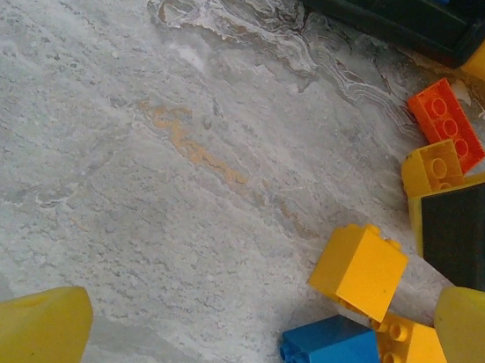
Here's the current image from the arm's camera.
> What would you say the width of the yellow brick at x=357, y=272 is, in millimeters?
About 43 mm.
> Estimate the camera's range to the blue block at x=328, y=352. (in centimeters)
I'd estimate 16.6 cm.
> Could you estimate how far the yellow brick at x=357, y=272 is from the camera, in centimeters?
I'd estimate 17.6 cm.
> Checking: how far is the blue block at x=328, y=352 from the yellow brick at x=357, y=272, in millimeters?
41 mm
